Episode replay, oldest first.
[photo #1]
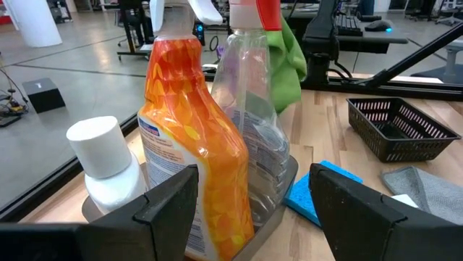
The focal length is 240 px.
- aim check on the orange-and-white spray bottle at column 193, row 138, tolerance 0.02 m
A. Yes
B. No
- B
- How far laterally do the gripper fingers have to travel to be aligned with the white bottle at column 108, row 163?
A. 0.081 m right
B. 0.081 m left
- B
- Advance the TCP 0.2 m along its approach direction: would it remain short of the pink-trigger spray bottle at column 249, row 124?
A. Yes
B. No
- B
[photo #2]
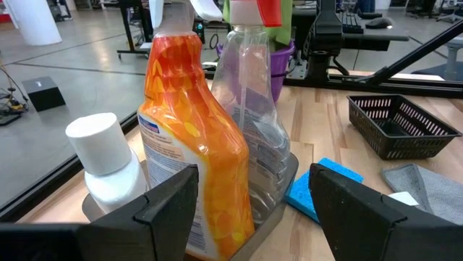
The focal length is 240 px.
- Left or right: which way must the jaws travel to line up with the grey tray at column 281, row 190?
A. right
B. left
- A
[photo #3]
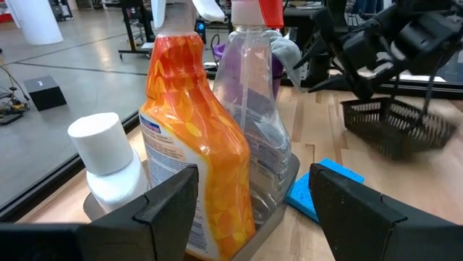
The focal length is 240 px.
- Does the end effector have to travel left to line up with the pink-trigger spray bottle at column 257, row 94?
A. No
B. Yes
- A
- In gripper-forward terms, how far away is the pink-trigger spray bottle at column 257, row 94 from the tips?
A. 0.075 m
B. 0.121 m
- B
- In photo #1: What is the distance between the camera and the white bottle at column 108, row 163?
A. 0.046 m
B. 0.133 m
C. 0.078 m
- B
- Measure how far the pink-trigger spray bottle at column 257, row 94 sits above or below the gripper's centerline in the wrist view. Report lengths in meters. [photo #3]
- 0.014 m up
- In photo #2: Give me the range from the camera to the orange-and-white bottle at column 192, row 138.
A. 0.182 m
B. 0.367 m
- A
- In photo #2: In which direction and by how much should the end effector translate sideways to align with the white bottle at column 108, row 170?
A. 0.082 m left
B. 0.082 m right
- A
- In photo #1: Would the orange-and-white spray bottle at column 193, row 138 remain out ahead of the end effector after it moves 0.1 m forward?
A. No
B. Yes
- A
